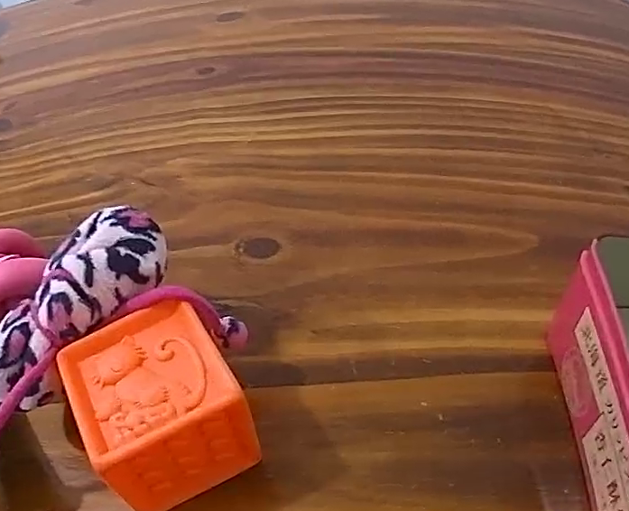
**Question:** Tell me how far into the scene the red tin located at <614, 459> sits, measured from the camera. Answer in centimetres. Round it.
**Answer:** 17 centimetres.

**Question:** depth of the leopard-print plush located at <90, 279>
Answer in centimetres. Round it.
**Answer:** 18 centimetres.

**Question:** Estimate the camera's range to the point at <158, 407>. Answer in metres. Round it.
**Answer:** 0.16 metres.

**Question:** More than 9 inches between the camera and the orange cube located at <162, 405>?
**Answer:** No.

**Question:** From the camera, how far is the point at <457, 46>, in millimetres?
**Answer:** 432 millimetres.

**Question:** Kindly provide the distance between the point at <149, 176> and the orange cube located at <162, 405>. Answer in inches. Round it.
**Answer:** 8 inches.

